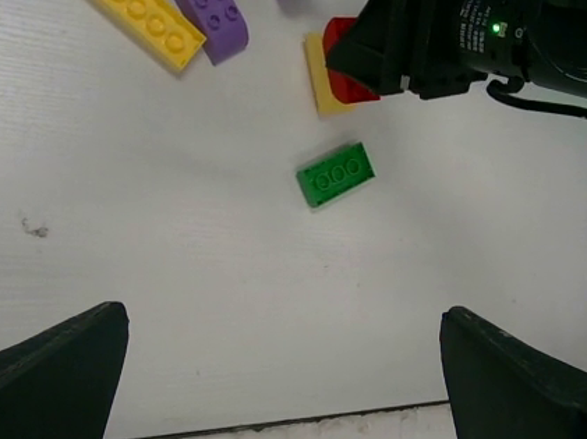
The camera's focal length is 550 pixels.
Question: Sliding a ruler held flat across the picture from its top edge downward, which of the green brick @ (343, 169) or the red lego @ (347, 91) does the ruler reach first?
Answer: the red lego

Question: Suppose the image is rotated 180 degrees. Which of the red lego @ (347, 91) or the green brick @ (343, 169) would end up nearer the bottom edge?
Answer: the red lego

